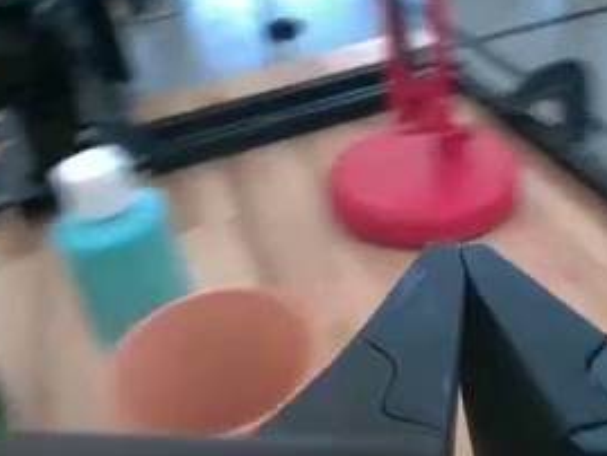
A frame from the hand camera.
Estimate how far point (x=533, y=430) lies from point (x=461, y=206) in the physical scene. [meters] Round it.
Approximately 0.45 meters.
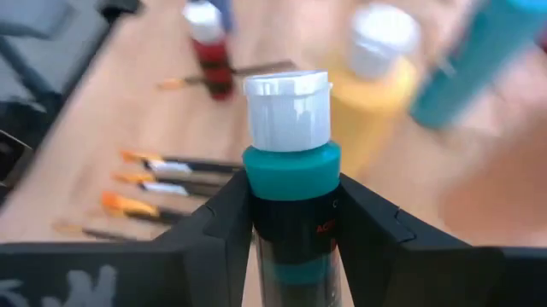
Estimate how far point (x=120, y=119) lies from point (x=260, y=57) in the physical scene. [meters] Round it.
Approximately 0.18 meters.
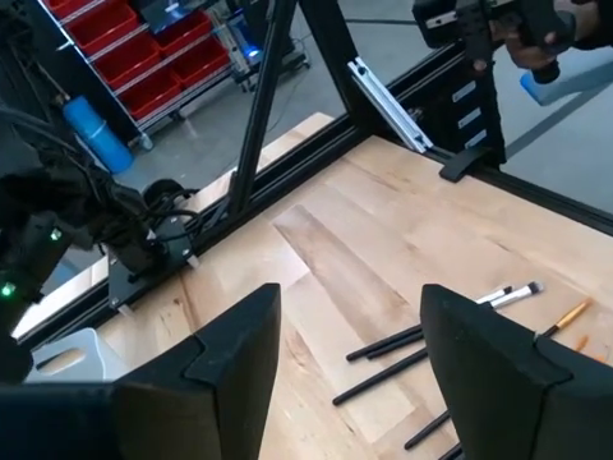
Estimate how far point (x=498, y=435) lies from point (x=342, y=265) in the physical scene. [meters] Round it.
Approximately 0.35 meters.
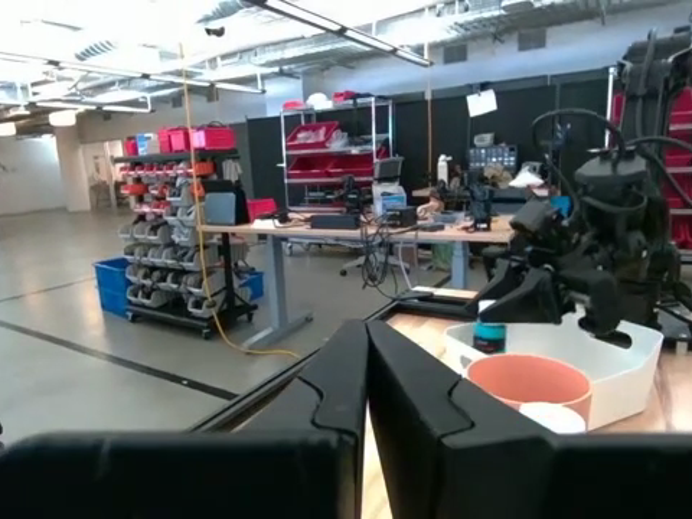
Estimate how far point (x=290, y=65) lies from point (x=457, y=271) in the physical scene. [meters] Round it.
Approximately 3.96 meters.
